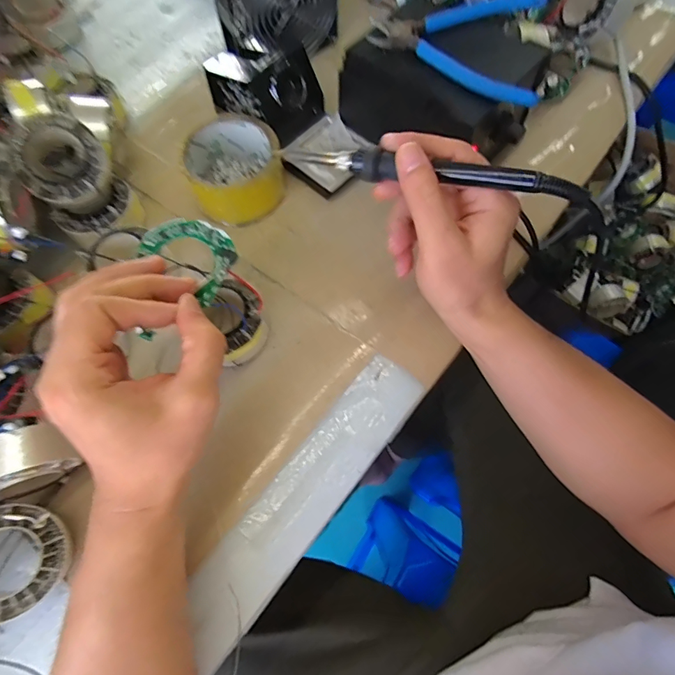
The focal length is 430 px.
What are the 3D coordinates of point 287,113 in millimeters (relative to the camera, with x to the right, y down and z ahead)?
(-46, -206, 394)

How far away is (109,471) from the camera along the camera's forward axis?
0.226 meters

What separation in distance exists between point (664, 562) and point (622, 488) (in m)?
0.071

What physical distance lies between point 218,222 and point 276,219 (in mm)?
54

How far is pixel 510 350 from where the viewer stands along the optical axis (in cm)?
31.2

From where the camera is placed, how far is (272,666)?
0.421 meters

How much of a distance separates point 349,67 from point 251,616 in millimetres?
438

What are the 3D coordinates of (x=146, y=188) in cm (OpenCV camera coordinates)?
(-18.6, -14.5, 41.8)

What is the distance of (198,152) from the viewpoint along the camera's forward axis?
0.406 meters

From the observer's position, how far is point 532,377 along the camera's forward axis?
318 millimetres

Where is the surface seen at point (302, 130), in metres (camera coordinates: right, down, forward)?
(-0.035, -0.203, 0.420)

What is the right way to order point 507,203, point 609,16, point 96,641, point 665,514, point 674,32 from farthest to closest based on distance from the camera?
1. point 674,32
2. point 609,16
3. point 665,514
4. point 507,203
5. point 96,641

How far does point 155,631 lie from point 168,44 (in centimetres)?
57.3

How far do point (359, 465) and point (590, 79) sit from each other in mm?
468

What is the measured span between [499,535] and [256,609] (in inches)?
12.32

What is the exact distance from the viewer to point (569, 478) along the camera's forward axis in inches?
14.25

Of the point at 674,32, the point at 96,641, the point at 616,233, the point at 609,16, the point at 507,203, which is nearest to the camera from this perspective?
the point at 96,641

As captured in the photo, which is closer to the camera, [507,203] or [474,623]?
[507,203]

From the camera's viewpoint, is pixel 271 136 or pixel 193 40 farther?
pixel 193 40

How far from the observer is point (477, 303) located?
0.288 metres

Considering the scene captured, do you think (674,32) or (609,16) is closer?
(609,16)

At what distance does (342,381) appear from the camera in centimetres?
34.4

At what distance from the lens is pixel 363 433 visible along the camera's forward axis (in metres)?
0.330
